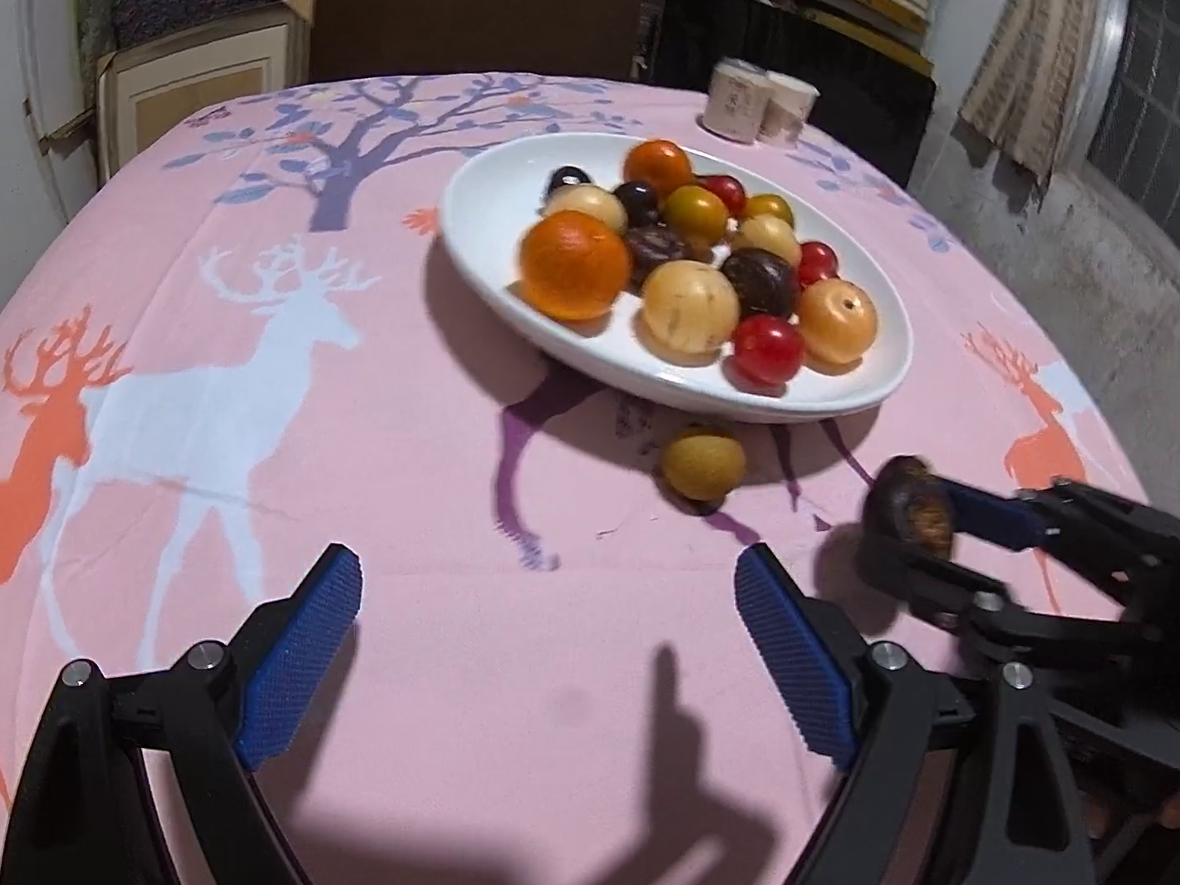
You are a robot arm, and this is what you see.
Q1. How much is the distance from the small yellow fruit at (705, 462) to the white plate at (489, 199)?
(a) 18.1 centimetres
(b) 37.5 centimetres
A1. (a)

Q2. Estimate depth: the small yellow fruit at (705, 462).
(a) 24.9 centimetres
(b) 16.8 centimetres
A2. (b)

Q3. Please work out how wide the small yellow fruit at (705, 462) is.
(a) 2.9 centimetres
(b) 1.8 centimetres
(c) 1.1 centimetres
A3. (a)

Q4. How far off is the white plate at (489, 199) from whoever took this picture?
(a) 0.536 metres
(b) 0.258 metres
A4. (b)

